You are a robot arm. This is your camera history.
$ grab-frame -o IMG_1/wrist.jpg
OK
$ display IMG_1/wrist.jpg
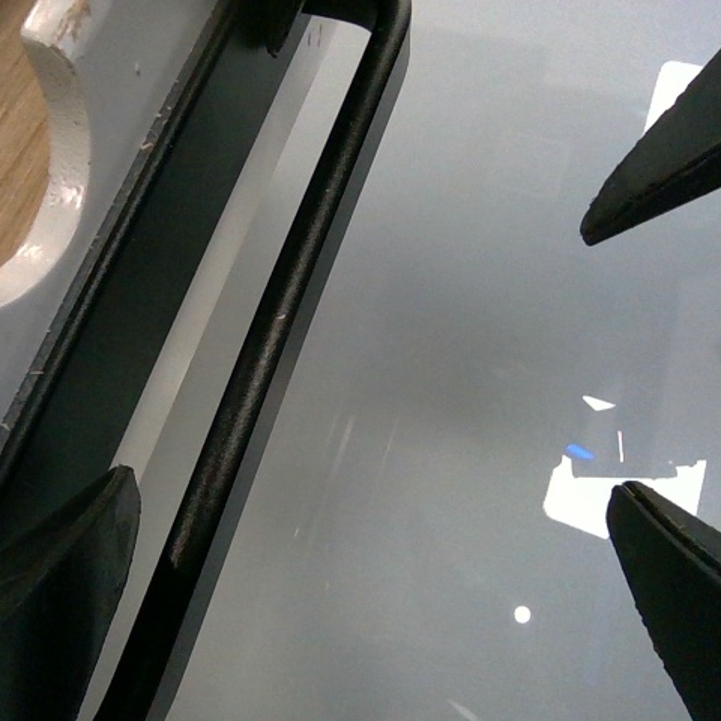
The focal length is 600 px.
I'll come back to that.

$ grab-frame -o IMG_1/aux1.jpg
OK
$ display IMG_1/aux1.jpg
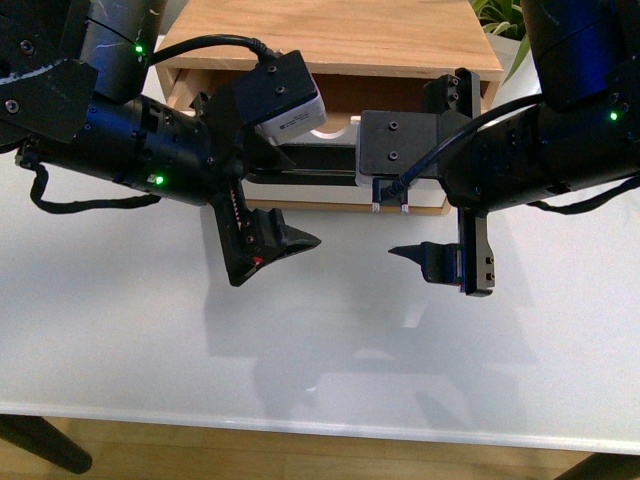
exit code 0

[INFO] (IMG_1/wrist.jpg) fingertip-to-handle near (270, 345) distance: 1.2 inches
